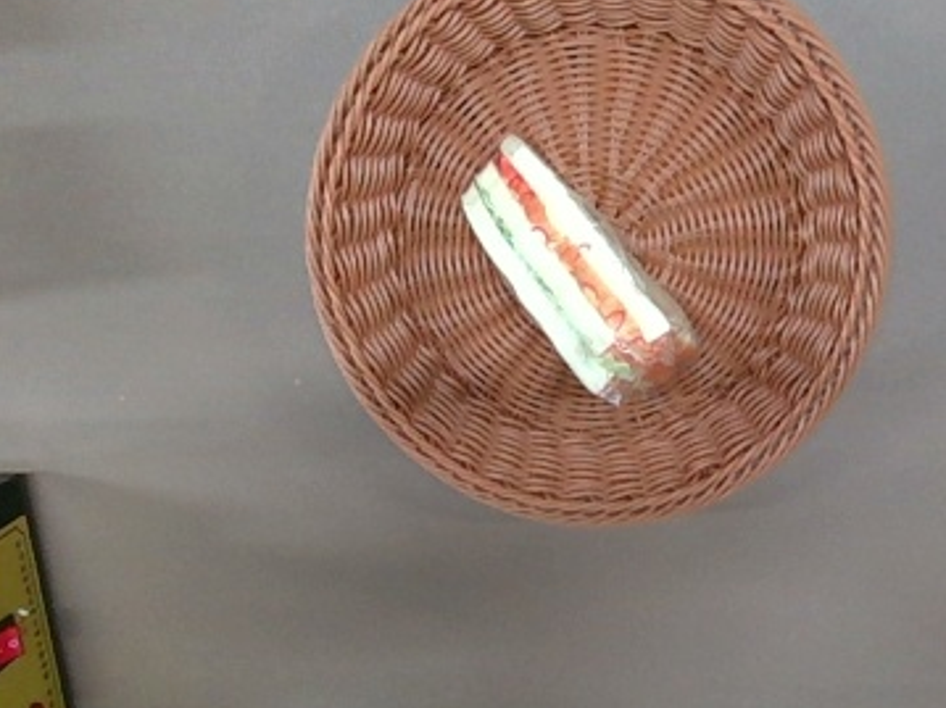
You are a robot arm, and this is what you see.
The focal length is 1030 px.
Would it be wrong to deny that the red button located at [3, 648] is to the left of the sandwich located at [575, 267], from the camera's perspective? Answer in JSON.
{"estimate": "yes"}
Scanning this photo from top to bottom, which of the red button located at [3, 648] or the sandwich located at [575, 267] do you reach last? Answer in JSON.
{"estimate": "the red button"}
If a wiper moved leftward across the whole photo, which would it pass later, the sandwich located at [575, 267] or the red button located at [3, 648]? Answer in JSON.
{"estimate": "the red button"}
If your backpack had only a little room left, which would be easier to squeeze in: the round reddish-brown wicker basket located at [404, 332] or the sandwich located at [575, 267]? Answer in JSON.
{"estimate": "the sandwich"}
